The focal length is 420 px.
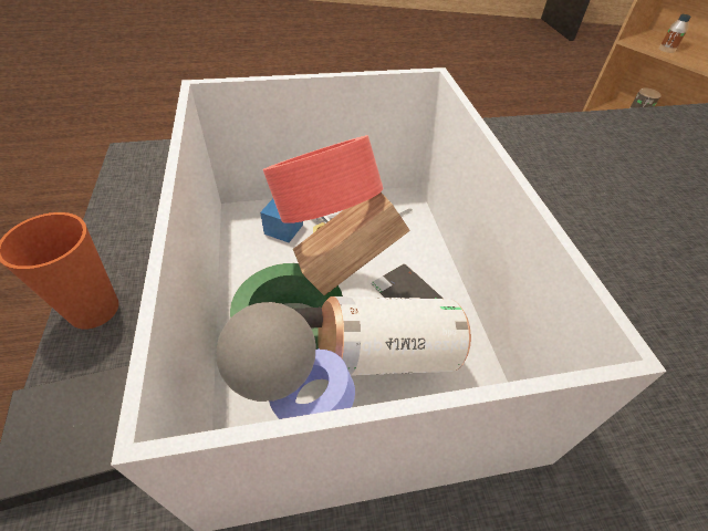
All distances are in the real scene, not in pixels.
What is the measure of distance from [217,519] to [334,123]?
1.394 feet

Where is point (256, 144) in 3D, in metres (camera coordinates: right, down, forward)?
(-0.121, -0.150, 0.524)

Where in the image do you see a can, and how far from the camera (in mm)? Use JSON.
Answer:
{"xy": [395, 334], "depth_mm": 340}

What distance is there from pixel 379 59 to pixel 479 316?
2487 millimetres

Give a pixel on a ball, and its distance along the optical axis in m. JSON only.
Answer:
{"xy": [266, 352], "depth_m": 0.259}

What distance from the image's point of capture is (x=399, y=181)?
1.998 feet

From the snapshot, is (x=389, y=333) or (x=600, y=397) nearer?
(x=600, y=397)

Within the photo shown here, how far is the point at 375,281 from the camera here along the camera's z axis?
1.629 ft

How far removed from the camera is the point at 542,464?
0.364 meters

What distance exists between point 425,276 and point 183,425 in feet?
1.019

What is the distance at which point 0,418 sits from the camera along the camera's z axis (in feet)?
3.519

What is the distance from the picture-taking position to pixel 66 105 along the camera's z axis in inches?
82.55

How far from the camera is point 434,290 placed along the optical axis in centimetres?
49.1

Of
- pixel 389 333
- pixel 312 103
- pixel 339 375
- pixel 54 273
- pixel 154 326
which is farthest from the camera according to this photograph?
pixel 312 103

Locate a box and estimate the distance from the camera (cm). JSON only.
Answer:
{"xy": [61, 437], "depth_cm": 35.1}

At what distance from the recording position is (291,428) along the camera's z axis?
215mm

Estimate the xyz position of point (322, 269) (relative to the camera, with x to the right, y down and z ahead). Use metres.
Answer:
(-0.029, 0.004, 0.389)

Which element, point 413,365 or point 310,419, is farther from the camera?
point 413,365

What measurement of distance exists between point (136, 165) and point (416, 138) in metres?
0.417

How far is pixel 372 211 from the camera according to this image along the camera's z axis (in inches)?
15.16
